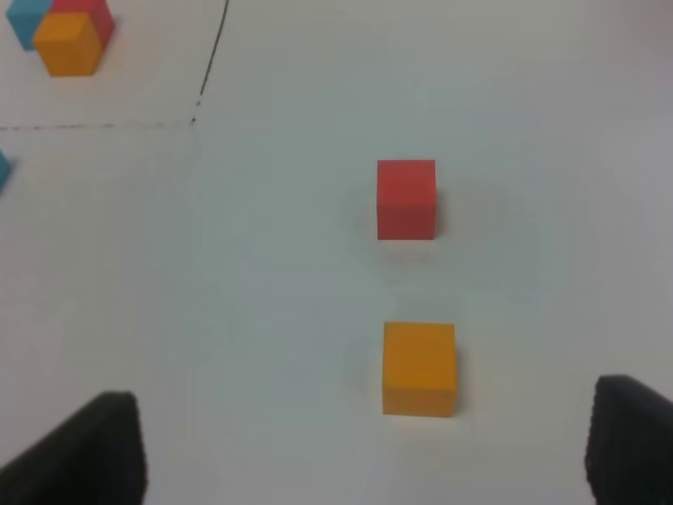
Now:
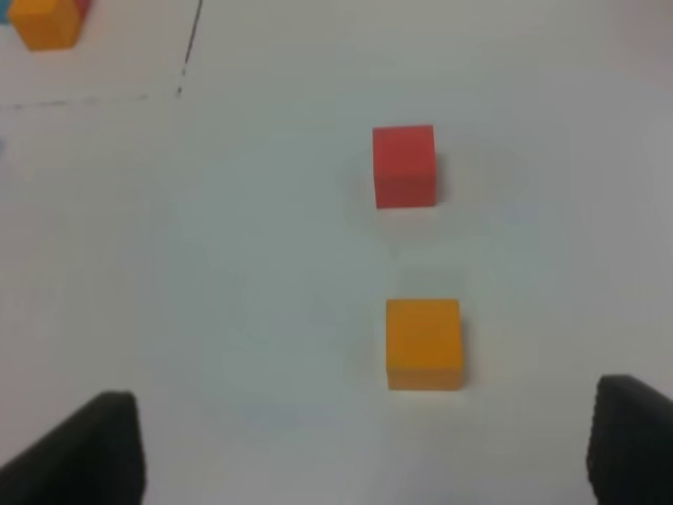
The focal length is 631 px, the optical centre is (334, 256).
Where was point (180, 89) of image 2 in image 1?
[194, 119]
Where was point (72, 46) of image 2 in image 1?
[92, 74]
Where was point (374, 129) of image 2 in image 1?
[379, 162]
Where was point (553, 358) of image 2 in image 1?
[545, 388]
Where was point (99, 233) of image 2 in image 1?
[107, 248]
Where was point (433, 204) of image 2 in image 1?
[432, 237]
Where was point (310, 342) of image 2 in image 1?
[307, 362]
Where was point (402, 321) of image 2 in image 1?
[398, 343]
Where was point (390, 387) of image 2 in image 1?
[384, 411]
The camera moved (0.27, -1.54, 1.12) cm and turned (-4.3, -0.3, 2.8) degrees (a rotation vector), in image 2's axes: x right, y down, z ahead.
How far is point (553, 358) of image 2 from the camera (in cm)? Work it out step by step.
Match in image 1: (545, 388)
Lens distortion: small
Corrected for the turn = (545, 388) rotated by (4.3, 0.3, -2.8) degrees = (551, 329)
Parallax in y = 329 − 358 = -29 px
Pixels from centre = 329 − 256 = 73 px
Depth = (focal length × move down − pixels from centre × move ahead) ÷ parallax = (631 × (-1.54) − 73 × 1.12) ÷ (-29) = (-971.74 − 81.76) ÷ (-29) = -1053.5 ÷ (-29) = 36.3 cm
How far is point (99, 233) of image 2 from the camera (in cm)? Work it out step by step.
Match in image 1: (107, 248)
Lens distortion: small
Corrected for the turn = (107, 248) rotated by (4.3, 0.3, -2.8) degrees = (109, 212)
Parallax in y = 212 − 233 = -21 px
Pixels from centre = 212 − 256 = -44 px
Depth = (focal length × move down − pixels from centre × move ahead) ÷ parallax = (631 × (-1.54) − (-44) × 1.12) ÷ (-21) = (-971.74 − (-49.28)) ÷ (-21) = -922.46 ÷ (-21) = 43.9 cm
